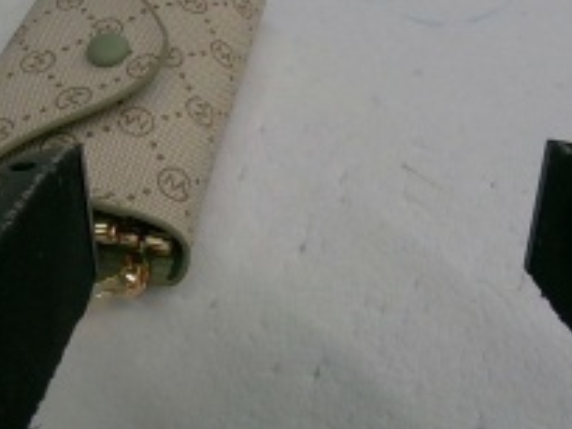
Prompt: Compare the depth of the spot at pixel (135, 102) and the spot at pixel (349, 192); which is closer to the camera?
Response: The spot at pixel (135, 102), by the look of it.

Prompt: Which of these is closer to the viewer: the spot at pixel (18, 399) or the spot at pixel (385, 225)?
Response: The spot at pixel (18, 399) is in front.

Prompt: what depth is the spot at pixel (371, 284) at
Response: Somewhere near 15.3 centimeters.

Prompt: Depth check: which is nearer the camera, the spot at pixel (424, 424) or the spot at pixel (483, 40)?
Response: The nearer one is the spot at pixel (424, 424).

